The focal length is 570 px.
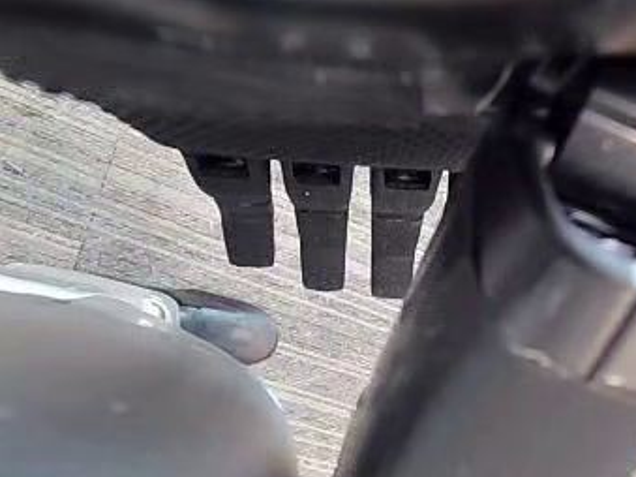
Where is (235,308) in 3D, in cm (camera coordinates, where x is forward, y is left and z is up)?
(64.6, 8.9, -7.9)

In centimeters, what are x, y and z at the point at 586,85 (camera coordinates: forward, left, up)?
(5.2, -2.5, 1.4)

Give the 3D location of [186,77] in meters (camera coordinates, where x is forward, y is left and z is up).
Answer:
(0.067, 0.013, 0.017)

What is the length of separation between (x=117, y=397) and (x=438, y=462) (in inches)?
1.50

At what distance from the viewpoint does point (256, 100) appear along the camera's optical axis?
2.75 inches

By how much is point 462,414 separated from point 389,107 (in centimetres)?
3.5

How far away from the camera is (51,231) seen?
64.5 centimetres

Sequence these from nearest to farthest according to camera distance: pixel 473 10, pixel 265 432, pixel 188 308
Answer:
pixel 473 10 → pixel 265 432 → pixel 188 308

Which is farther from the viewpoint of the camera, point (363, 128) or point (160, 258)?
point (160, 258)

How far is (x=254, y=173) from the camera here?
0.426 ft

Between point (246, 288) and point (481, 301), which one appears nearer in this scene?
point (481, 301)

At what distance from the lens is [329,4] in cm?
5.4

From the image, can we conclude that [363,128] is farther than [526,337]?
Yes

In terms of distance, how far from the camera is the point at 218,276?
0.661 m

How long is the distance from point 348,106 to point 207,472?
0.154ft

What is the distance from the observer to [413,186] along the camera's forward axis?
118 mm

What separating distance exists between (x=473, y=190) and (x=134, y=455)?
4.7 cm

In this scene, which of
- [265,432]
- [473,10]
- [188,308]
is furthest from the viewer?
[188,308]

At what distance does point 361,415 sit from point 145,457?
0.027 m

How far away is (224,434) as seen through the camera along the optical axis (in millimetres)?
75

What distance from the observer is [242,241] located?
0.534ft

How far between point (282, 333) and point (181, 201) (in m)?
0.180

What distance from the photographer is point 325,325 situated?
26.58 inches
